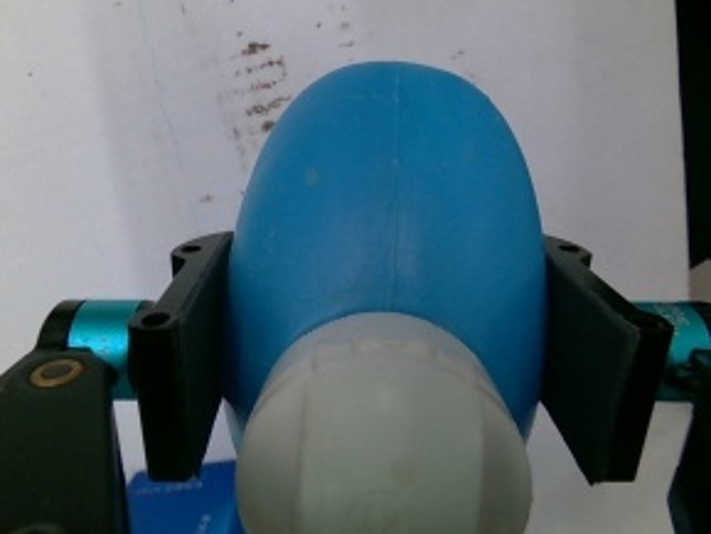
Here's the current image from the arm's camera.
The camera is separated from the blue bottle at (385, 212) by 8.5 centimetres.
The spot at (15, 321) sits 35.2 centimetres from the camera.
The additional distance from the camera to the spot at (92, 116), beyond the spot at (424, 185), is 23.2 centimetres.
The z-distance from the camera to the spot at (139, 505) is 33.5 centimetres.
